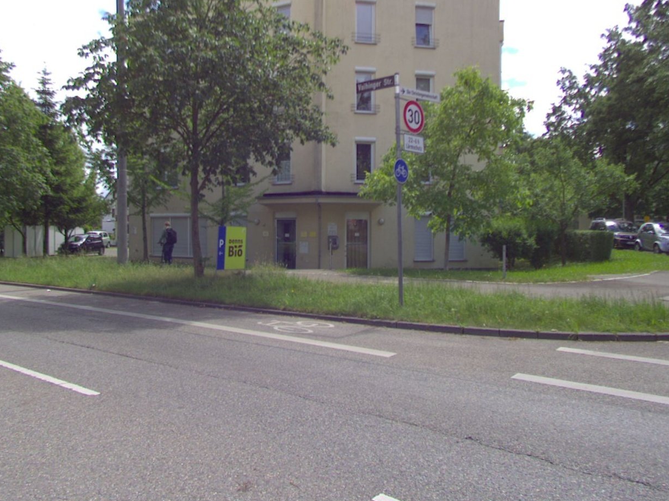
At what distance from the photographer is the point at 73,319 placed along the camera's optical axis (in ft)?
31.8

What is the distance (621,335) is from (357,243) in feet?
51.5

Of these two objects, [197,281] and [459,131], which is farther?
[459,131]

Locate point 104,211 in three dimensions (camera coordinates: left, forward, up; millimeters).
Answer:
(12868, 29430, 2144)

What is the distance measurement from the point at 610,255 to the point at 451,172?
7968mm

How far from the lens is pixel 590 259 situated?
2324cm

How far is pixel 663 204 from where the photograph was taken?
238ft

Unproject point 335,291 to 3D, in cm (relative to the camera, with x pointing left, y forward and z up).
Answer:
(-1, 1145, -81)

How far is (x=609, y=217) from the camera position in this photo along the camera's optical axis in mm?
74076

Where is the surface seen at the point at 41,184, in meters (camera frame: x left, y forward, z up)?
(12.42, 21.98, 2.72)

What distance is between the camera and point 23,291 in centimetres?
1456

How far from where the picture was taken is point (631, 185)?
72.9 feet

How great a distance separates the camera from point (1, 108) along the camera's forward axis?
70.5ft

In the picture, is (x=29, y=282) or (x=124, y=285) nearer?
(x=124, y=285)

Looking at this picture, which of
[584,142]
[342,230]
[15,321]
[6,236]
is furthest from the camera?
[584,142]

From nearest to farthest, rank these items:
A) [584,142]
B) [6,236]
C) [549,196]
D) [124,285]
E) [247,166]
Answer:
[247,166] → [124,285] → [549,196] → [6,236] → [584,142]

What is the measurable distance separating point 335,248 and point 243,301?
11889 mm

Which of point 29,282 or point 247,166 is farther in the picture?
point 29,282

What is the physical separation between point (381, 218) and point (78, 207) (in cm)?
1599

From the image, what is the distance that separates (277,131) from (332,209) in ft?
32.5

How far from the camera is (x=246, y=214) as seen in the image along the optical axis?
773 inches

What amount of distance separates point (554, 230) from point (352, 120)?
906cm

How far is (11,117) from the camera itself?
19543 millimetres
